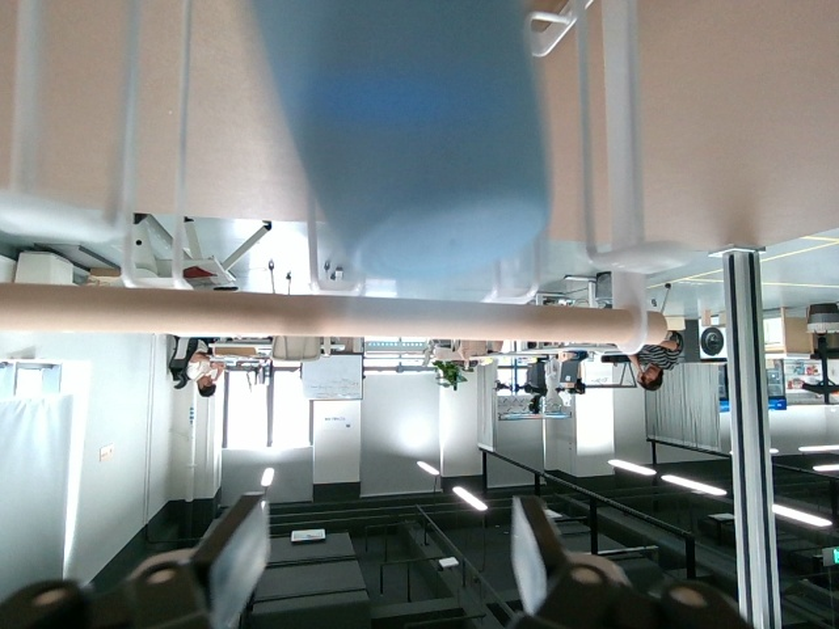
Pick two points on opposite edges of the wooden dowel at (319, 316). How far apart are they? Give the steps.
Physical size ≈ 1.3 cm
Edge pixels: (319, 336), (320, 295)
Size in the image = √((320 - 319)² + (336 - 295)²) = 41 px
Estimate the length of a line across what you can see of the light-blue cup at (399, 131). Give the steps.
Physical size ≈ 5.9 cm
Edge pixels: (295, 147), (540, 111)
Size in the image = √((540 - 295)² + (147 - 111)²) = 248 px
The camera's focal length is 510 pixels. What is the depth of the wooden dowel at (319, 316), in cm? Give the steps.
Distance = focal length × physical size / size in the image = 510 × 1.3 / 41 = 16.2 cm
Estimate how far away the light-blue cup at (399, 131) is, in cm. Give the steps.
Distance = focal length × physical size / size in the image = 510 × 5.9 / 248 = 12.1 cm
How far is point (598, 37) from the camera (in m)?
0.274
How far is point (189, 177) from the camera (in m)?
0.482
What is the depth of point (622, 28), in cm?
19.2
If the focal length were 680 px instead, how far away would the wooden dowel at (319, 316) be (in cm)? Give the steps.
Distance = focal length × physical size / size in the image = 680 × 1.3 / 41 = 21.6 cm
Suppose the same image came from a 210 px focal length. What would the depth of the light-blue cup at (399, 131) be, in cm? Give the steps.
Distance = focal length × physical size / size in the image = 210 × 5.9 / 248 = 5.0 cm
